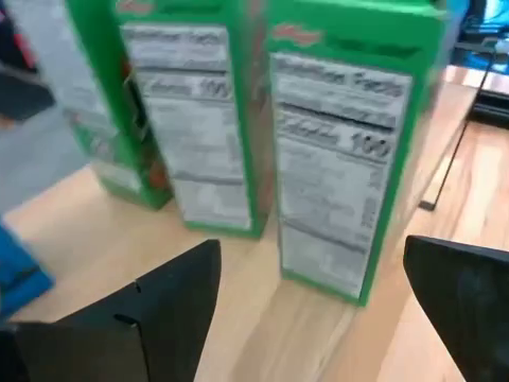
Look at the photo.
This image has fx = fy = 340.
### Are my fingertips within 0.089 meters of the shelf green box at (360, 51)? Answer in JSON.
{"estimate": true}

